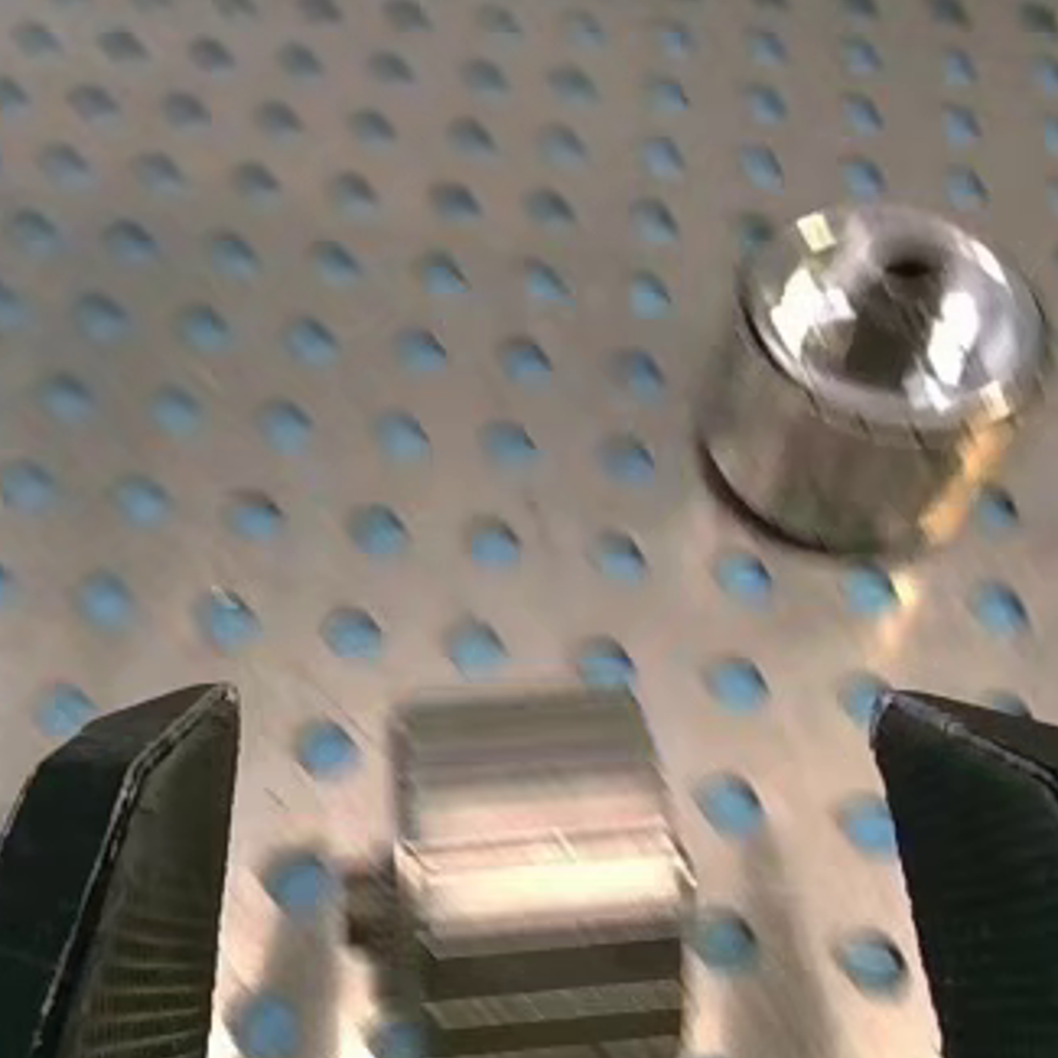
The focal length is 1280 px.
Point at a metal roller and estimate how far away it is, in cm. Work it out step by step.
Location: (880, 369)
Endpoints: (825, 547), (923, 217)
Size in the image = √((923 − 825)² + (547 − 217)²) = 344 px
Physical size ≈ 4.0 cm
Depth = focal length × physical size / size in the image = 1280 × 4.0 / 344 = 14.9 cm
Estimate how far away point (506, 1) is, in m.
0.21
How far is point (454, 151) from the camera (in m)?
0.19
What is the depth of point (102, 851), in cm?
7.3
